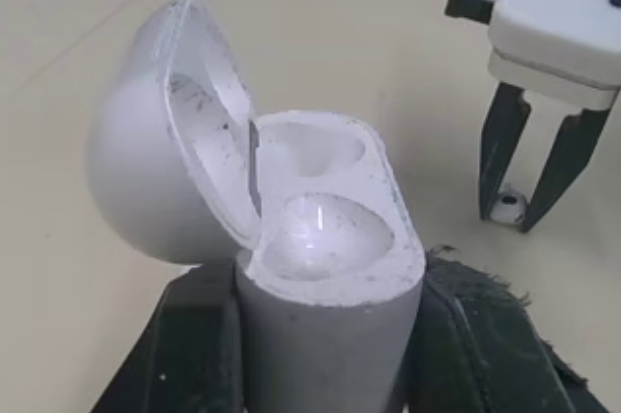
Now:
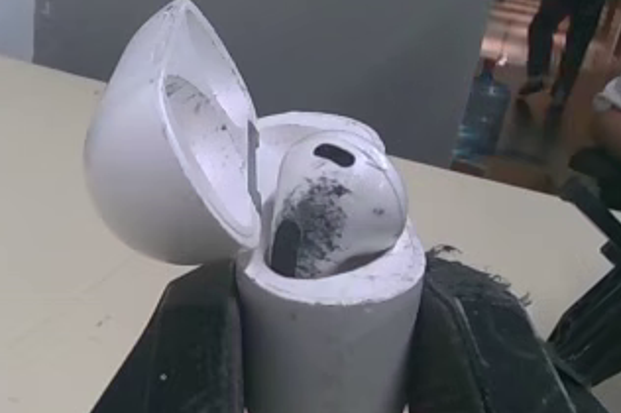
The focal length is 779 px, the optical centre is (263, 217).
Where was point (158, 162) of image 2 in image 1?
moved
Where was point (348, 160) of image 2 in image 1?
moved
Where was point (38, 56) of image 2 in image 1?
out of view
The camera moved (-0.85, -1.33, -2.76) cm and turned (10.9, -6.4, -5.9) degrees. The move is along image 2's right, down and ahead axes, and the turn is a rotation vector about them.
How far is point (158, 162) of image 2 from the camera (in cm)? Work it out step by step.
Match in image 1: it moved, so can't triangulate
Depth by eye ≈ 7.9 cm
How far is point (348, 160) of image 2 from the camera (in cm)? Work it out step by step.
Match in image 1: it moved, so can't triangulate
Depth by eye ≈ 8.1 cm
